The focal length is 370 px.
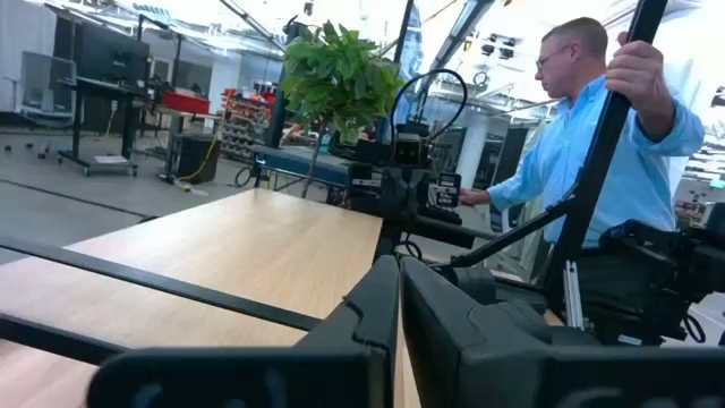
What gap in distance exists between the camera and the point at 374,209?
745 millimetres

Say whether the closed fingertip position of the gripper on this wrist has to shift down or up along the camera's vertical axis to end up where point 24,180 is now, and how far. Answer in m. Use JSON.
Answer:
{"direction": "up", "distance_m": 0.236}

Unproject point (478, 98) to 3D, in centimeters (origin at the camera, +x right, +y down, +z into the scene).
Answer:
(128.8, -125.2, 417.1)

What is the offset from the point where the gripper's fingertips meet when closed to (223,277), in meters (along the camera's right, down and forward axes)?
(-0.178, 0.063, 0.323)

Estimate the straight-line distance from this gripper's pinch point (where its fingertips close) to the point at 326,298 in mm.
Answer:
346

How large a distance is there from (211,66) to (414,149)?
14.215 feet

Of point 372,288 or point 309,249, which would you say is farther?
point 309,249

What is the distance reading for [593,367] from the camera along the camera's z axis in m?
0.035

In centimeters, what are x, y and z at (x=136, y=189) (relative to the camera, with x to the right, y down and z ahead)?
(-206.7, -16.2, 328.2)

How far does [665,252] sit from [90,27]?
4.768 metres

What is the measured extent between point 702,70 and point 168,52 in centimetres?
485.9

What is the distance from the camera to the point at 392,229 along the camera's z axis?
0.750 m

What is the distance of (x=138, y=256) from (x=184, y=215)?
0.142m

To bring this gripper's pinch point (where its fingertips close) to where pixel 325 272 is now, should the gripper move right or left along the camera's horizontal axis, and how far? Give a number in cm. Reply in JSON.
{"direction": "left", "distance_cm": 6.4}

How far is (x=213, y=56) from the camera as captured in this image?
165.34 inches

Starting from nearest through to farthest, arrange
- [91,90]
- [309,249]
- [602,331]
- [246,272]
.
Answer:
1. [246,272]
2. [309,249]
3. [602,331]
4. [91,90]

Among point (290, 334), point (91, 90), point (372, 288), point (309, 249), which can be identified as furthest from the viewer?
point (91, 90)

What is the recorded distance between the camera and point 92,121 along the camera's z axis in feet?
13.491

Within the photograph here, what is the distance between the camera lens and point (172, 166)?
3.999 metres

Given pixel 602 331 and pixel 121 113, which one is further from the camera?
pixel 121 113

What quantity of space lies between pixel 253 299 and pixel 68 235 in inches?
101.48

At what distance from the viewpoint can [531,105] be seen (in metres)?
4.043

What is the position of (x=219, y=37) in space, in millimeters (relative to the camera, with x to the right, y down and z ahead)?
(-1667, -1932, 4142)

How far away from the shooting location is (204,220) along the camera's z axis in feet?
1.868

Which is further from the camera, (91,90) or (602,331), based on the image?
(91,90)

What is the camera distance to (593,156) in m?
0.705

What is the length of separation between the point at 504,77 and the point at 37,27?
4933 millimetres
